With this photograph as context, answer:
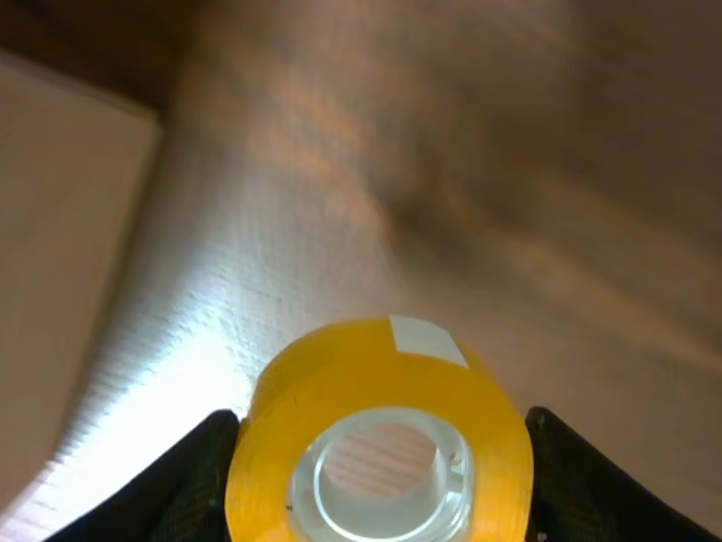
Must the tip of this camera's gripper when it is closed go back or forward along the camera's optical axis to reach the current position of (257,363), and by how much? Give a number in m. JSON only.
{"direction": "forward", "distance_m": 0.089}

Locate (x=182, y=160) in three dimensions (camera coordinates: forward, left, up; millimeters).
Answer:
(167, 61, 38)

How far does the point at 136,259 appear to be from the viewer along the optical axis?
17.3cm

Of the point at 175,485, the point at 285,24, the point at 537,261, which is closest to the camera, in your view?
the point at 175,485

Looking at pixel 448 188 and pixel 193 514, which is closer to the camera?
pixel 193 514

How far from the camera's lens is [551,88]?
169mm

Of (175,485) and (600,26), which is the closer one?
(175,485)

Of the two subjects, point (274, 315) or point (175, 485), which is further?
point (274, 315)

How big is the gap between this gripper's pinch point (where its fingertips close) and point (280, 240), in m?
0.097

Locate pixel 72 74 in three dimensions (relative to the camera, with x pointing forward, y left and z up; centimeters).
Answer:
(16.2, 9.5, 6.5)

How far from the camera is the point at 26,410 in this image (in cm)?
18.2

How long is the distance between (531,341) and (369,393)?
12.7cm

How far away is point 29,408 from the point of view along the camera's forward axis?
181mm

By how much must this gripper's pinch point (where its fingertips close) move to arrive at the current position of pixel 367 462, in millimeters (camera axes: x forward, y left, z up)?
(99, -1, -42)

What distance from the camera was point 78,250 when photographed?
168mm

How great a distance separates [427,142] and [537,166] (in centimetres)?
4.1

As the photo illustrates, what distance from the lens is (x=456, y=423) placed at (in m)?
0.080

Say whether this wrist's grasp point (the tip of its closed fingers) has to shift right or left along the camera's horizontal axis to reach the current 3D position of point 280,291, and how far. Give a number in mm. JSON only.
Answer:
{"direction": "left", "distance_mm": 31}

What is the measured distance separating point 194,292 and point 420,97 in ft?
0.346

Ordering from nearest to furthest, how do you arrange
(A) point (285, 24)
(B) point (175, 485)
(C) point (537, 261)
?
(B) point (175, 485), (A) point (285, 24), (C) point (537, 261)

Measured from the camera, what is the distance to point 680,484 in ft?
0.669

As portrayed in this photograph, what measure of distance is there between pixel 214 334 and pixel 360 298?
55mm

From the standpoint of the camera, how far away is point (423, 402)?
0.261 ft

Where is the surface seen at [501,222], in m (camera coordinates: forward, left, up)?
(0.177, -0.052, 0.018)

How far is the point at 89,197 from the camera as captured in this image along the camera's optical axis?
6.48 inches
